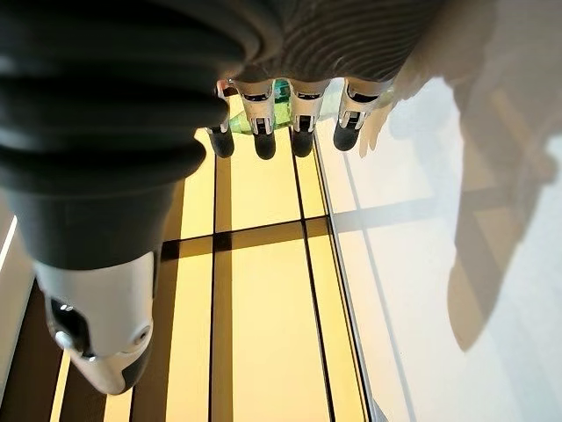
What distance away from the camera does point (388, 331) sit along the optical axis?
11.09 inches

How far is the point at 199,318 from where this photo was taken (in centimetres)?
57.1

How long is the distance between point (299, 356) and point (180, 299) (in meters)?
0.276

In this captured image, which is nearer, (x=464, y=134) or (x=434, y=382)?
(x=464, y=134)

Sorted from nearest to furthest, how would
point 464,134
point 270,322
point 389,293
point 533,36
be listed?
point 533,36 → point 464,134 → point 389,293 → point 270,322

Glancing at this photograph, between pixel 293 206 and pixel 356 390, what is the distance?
348 mm

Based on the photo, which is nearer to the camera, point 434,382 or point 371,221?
point 434,382

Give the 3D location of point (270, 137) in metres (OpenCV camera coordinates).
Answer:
(0.002, -0.051, 0.164)

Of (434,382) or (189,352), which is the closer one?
(434,382)

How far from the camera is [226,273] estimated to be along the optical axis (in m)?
0.584

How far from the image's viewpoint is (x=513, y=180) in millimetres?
94

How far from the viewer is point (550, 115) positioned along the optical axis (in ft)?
0.248

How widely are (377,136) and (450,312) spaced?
0.130 m

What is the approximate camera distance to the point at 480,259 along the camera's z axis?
11.8 cm

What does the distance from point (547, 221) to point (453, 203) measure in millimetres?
49

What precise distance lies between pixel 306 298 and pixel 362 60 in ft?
1.590

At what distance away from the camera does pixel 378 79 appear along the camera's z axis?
0.098m

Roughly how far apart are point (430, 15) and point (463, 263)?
0.357 ft

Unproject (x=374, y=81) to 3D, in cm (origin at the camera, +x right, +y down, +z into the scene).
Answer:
(3.8, -5.1, 10.0)

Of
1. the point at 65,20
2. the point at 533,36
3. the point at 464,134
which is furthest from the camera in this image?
the point at 464,134

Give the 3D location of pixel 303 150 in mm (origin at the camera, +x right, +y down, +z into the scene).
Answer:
(21, -44, 166)

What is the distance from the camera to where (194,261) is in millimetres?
621

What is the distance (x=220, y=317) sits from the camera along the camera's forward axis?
1.819ft
